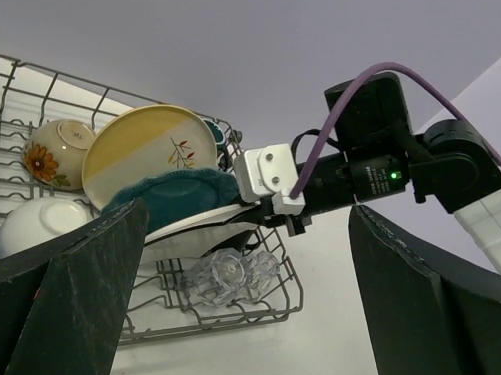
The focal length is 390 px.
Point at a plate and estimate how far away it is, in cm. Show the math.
Location: (151, 141)
Edge pixels: (82, 171), (207, 126)
Span in pixels = sqrt((207 - 82)^2 + (171 - 126)^2) = 133 px
True span: about 19.4 cm
Depth = focal length * true span / span in pixels = 390 * 19.4 / 133 = 56.9 cm
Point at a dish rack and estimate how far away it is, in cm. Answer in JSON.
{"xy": [27, 94], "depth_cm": 67.6}
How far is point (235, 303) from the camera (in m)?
0.64
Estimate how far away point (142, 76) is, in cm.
78.8
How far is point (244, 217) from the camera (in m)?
0.43
